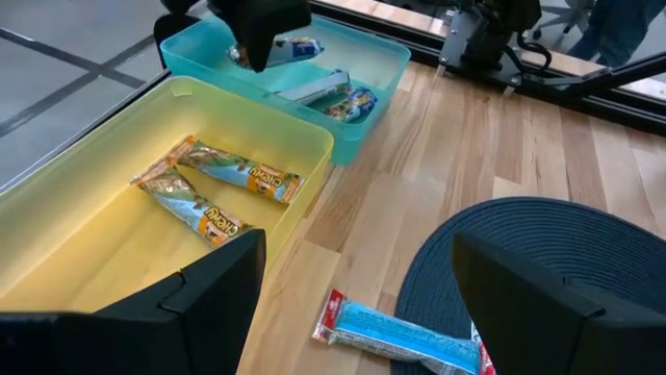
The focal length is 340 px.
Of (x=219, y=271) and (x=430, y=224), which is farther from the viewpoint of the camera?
(x=430, y=224)

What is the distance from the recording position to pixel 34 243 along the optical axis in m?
0.27

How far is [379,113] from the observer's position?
0.42 meters

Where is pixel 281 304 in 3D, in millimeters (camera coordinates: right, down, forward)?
(-45, 95, 280)

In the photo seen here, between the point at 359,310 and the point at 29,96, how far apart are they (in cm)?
205.2

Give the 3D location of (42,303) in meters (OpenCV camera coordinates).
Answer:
(-0.226, 0.087, 0.257)

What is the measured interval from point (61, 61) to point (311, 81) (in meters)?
2.05

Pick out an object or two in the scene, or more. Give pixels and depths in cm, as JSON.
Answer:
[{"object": "yellow plastic tray", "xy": [62, 250], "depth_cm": 28.4}, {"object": "tan-wrapped bars", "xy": [234, 169], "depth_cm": 33.3}, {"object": "blue-wrapped bar", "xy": [401, 332], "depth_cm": 25.3}]

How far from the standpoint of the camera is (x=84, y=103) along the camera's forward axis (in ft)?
5.24

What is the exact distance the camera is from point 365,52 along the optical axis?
47.7cm

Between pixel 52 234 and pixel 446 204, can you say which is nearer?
pixel 52 234

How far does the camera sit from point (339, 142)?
1.142 ft

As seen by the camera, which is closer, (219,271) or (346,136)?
(219,271)

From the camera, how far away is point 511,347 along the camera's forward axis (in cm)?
7.8

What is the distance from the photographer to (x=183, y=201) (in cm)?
30.4

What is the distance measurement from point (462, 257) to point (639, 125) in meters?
0.59

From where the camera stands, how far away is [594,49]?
1.84m

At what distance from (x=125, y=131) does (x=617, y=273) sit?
1.638ft
